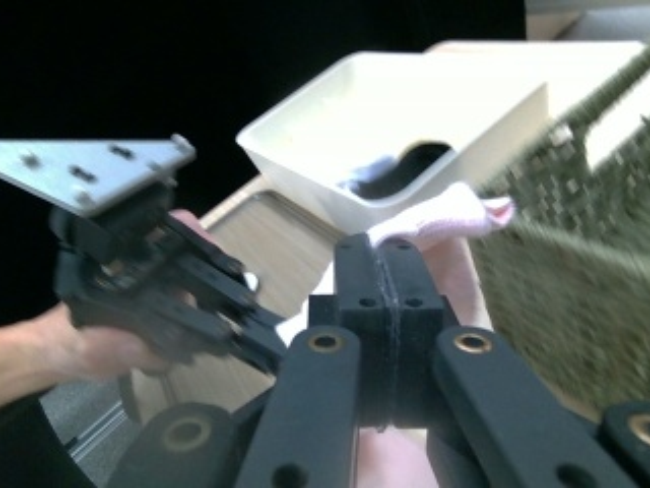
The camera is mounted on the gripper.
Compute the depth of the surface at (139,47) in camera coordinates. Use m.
1.168 m.
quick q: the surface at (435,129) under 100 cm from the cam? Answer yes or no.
Yes.
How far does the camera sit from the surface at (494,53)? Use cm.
56.7 cm.
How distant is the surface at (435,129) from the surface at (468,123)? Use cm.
3.5 cm.
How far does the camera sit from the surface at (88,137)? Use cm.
118.0 cm.
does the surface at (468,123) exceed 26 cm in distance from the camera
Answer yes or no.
Yes.
